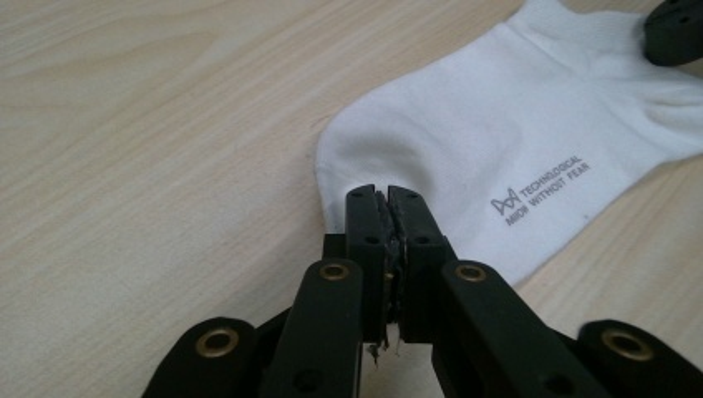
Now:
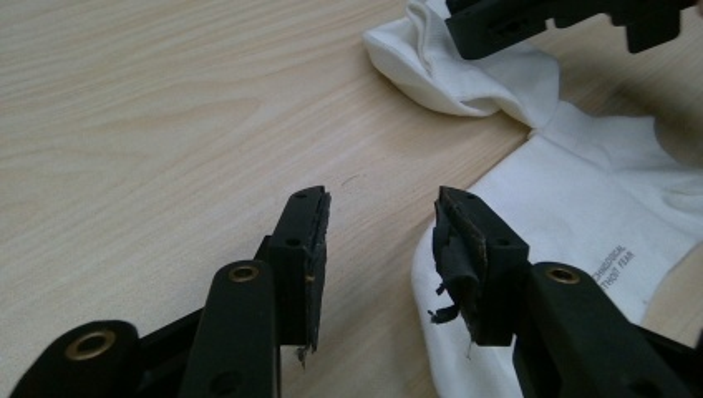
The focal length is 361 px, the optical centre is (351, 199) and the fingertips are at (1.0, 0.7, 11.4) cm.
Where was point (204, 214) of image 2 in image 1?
[153, 169]
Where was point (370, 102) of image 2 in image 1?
[345, 28]
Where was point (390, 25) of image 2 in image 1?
out of view
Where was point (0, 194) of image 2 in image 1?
out of view
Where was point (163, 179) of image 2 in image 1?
[103, 133]
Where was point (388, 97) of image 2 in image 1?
[367, 20]
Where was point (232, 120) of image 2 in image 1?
[182, 59]
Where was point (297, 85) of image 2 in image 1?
[258, 13]
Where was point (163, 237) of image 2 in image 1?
[106, 198]
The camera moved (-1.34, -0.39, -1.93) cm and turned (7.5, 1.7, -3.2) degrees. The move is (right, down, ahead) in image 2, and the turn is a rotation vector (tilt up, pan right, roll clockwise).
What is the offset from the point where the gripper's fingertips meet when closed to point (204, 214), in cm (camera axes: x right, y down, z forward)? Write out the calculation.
Same point in image 1: (153, 169)
Lens distortion: small
With the camera's turn undone = (153, 169) rotated by (-7.5, -1.7, 3.2) degrees = (140, 205)
Shift in x = 140 - 204 = -64 px
Pixels from centre = 140 - 351 = -211 px
Depth = (focal length * move right - pixels from centre * move ahead) / shift = (361 * (-1.34) - (-211) * (-1.93)) / (-64) = (-483.74 - 407.23) / (-64) = -890.97 / (-64) = 13.9 cm
Right of the camera = (x - centre x) * depth / focal length = (204 - 351) * 13.9 / 361 = -5.7 cm
Down from the camera = (y - centre y) * depth / focal length = (214 - 199) * 13.9 / 361 = 0.6 cm
From the fingertips = (right, down, depth) - fingertips = (-5.7, 0.6, 13.9) - (1.0, 0.7, 11.4) = (-6.7, -0.1, 2.5) cm
Is that point where the fingertips would close? no
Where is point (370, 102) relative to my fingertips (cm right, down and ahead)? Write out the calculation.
Same point in image 1: (345, 28)
Lens distortion: small
With the camera's turn undone = (345, 28) rotated by (-7.5, -1.7, 3.2) degrees = (343, 82)
Shift in x = 343 - 370 = -27 px
Pixels from centre = 343 - 351 = -8 px
Depth = (focal length * move right - pixels from centre * move ahead) / shift = (361 * (-1.34) - (-8) * (-1.93)) / (-27) = (-483.74 - 15.44) / (-27) = -499.18 / (-27) = 18.5 cm
Right of the camera = (x - centre x) * depth / focal length = (370 - 351) * 18.5 / 361 = 1.0 cm
Down from the camera = (y - centre y) * depth / focal length = (102 - 199) * 18.5 / 361 = -5.0 cm
From the fingertips = (right, down, depth) - fingertips = (1.0, -5.0, 18.5) - (1.0, 0.7, 11.4) = (0.0, -5.7, 7.1) cm
Is that point where the fingertips would close? no
